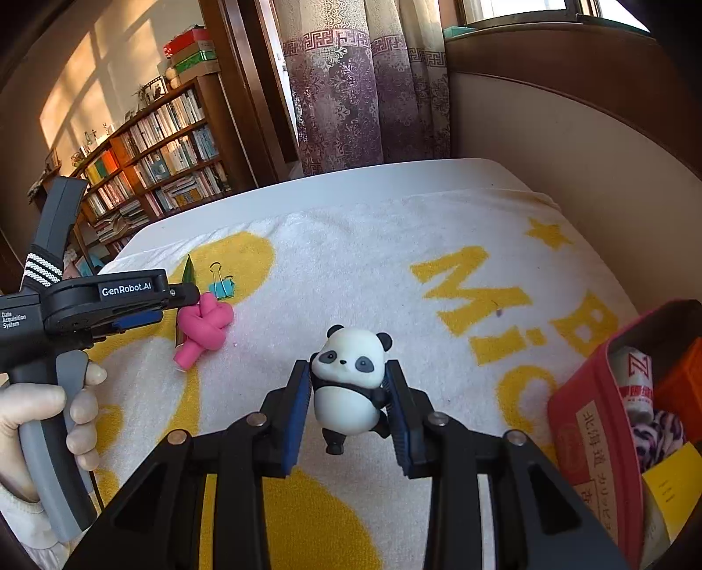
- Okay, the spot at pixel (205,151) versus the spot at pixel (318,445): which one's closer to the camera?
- The spot at pixel (318,445)
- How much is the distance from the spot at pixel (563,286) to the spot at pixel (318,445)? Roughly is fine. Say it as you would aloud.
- Twenty-two centimetres
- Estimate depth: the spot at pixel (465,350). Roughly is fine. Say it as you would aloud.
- Sixteen centimetres
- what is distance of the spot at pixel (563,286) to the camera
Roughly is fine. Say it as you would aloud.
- Seventeen centimetres
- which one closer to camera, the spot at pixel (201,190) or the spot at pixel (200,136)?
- The spot at pixel (200,136)
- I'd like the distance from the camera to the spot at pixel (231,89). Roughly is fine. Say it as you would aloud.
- One hundred eight centimetres
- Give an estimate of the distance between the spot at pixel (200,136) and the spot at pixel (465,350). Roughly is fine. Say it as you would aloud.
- One hundred sixty-seven centimetres
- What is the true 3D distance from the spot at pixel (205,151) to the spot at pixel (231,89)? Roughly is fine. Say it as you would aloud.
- Forty-one centimetres
